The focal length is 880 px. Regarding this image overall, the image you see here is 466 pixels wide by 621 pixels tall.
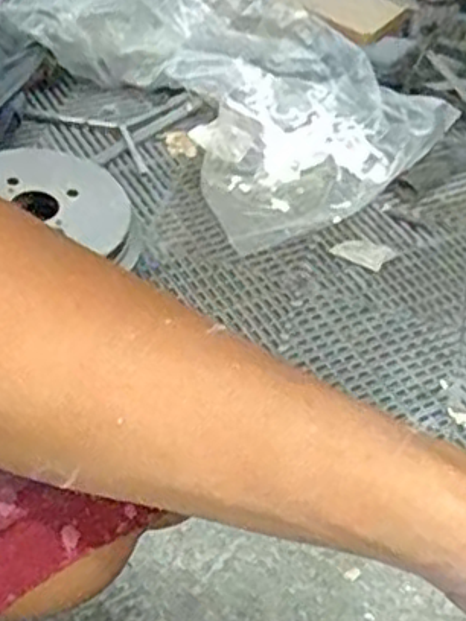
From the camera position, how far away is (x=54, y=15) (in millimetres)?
1144

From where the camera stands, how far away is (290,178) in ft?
3.959

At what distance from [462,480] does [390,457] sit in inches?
0.92

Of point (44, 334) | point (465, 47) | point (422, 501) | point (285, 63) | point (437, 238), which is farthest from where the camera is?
point (465, 47)

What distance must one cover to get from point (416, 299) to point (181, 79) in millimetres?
462

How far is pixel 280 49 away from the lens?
1.301m

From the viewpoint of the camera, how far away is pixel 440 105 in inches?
51.39

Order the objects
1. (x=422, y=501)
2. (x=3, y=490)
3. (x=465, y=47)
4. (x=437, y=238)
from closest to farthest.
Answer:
(x=422, y=501), (x=3, y=490), (x=437, y=238), (x=465, y=47)

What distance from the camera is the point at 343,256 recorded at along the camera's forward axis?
3.650ft

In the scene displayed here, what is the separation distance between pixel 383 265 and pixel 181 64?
41.3 centimetres

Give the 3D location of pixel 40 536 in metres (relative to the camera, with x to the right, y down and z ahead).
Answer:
(-0.084, 0.099, 0.378)

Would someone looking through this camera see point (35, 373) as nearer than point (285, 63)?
Yes

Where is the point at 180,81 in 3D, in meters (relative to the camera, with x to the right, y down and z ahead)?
(-0.075, -0.321, 1.261)

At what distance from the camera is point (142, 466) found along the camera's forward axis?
12.44 inches

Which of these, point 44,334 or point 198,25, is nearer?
point 44,334

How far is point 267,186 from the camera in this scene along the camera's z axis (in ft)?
3.868

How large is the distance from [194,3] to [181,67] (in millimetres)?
91

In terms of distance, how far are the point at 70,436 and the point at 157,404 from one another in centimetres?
3.5

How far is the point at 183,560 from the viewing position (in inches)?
32.35

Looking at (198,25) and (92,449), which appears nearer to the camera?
(92,449)

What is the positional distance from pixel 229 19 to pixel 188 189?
27.5 cm

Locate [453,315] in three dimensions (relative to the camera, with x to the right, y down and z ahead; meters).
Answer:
(0.261, 0.008, 1.074)

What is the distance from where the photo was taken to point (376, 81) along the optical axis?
4.334 ft
